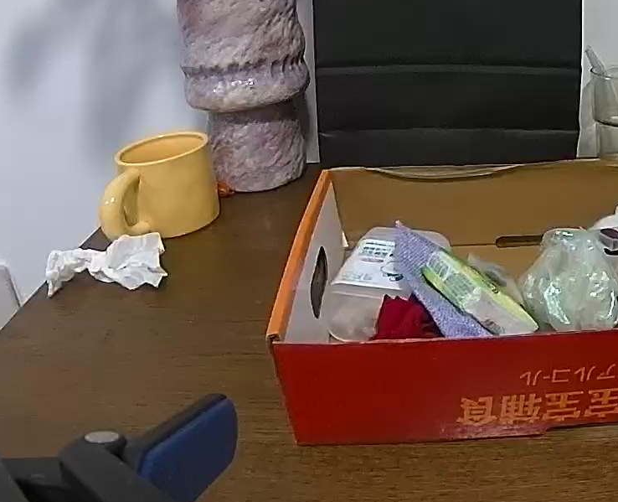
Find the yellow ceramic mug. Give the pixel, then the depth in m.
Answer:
[165,188], 0.572 m

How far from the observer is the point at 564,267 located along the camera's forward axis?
1.141 feet

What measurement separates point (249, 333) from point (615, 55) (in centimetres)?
51.2

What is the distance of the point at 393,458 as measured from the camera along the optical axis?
12.24 inches

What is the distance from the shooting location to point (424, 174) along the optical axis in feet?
1.582

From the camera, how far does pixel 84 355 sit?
1.430 feet

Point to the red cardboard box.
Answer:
(525,385)

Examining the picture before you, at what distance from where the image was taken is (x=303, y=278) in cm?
37.1

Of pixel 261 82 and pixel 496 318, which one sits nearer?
pixel 496 318

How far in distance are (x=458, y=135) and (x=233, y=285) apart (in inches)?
10.36

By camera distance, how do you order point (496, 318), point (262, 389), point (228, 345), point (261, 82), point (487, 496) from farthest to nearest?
point (261, 82), point (228, 345), point (262, 389), point (496, 318), point (487, 496)

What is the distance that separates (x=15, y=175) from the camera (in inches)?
34.57

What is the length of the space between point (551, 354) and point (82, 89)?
71.9 cm

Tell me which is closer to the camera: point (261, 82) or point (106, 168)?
point (261, 82)

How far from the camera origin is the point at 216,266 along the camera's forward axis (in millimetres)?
532

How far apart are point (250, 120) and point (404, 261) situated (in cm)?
32.5

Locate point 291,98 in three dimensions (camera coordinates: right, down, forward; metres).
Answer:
(-0.021, -0.163, 0.661)

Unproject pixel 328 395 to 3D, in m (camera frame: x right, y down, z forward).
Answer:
(0.008, 0.072, 0.306)

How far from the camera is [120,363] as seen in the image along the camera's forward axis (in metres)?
0.423
